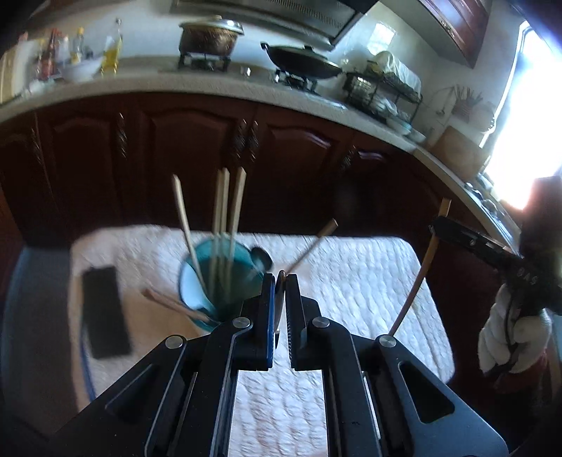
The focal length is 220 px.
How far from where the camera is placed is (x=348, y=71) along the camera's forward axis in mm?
1003

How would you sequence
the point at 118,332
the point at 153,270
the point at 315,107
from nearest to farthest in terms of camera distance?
the point at 118,332, the point at 153,270, the point at 315,107

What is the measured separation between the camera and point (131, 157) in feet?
1.852

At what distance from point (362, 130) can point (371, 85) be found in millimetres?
558

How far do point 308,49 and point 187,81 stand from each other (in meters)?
0.571

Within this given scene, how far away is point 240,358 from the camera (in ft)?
0.222

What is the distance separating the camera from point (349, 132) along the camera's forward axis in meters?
0.734

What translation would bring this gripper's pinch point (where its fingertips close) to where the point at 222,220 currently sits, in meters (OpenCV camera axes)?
(-0.068, -0.047, 0.131)

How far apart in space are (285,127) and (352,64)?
83.2 centimetres

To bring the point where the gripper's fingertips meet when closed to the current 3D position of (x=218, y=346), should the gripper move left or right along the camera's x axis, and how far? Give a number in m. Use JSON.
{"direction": "left", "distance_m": 0.021}

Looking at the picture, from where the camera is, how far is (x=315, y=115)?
0.654m

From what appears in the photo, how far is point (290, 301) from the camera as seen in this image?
0.097 m

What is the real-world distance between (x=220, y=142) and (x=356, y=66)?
1025 mm

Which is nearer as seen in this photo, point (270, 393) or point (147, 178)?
point (270, 393)

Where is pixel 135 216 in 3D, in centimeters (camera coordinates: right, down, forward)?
(-57.0, -5.4, 73.1)

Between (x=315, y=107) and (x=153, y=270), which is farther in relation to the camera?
(x=315, y=107)

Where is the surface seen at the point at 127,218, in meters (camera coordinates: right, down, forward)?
(-0.611, -0.046, 0.726)

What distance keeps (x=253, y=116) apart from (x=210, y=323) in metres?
0.598

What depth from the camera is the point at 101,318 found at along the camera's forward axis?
0.790 feet

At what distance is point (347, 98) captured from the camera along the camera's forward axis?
1138mm

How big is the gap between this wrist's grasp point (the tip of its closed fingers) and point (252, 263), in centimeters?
16.6

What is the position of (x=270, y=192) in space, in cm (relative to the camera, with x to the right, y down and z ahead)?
(-2.9, -15.0, 85.4)

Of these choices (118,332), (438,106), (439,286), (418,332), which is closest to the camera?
(118,332)

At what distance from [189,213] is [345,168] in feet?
2.210

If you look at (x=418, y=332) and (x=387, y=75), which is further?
(x=387, y=75)

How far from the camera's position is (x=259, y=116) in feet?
2.006

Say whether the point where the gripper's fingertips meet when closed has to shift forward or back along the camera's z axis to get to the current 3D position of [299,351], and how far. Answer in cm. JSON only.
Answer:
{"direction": "back", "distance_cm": 6.2}
